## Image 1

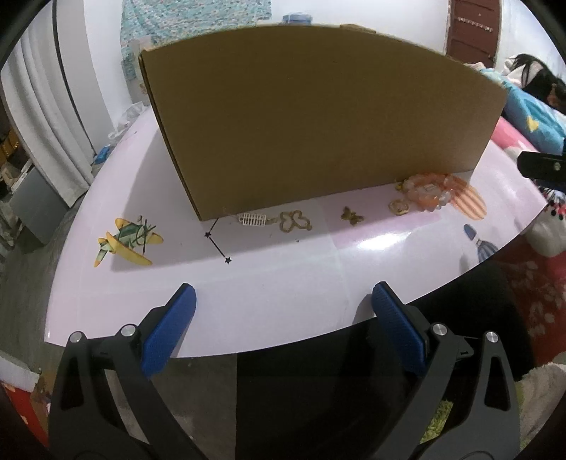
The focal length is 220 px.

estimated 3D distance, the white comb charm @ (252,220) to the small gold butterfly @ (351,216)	7.2 cm
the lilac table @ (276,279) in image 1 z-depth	12.6 cm
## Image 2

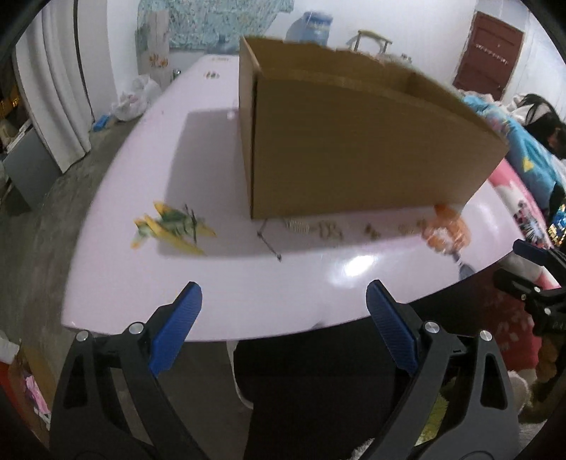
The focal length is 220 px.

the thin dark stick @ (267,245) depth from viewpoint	16.9 cm
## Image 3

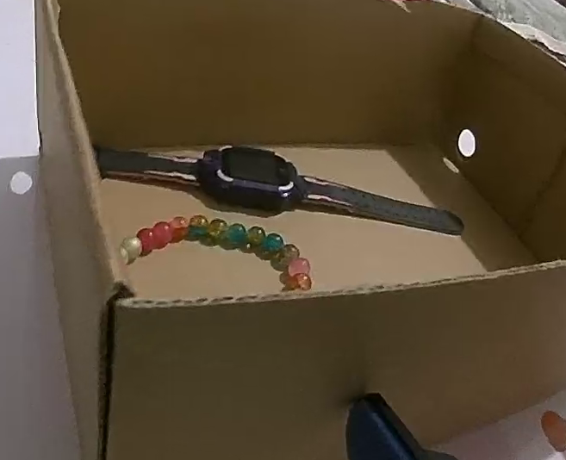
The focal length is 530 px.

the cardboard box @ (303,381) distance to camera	10.0 cm
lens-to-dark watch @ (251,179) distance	27.6 cm
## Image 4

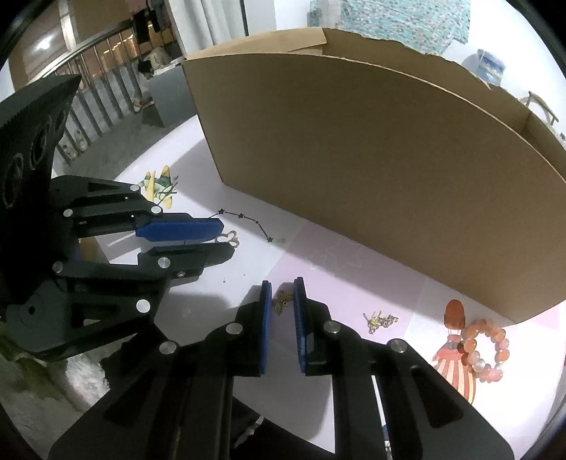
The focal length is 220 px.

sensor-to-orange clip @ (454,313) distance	10.5 cm
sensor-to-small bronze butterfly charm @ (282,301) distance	12.5 cm
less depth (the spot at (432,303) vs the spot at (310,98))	the spot at (310,98)
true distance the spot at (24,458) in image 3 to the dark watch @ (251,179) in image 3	17.8 cm
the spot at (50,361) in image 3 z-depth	17.8 cm
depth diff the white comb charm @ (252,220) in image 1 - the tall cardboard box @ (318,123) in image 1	4.4 cm
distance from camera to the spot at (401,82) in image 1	9.1 cm
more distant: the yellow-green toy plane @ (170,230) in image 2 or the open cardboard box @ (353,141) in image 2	the yellow-green toy plane
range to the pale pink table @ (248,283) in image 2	14.8 cm
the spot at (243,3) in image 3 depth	26.7 cm
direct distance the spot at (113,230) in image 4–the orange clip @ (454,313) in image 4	23.3 cm
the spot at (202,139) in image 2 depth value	23.7 cm
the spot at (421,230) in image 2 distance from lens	20.1 cm
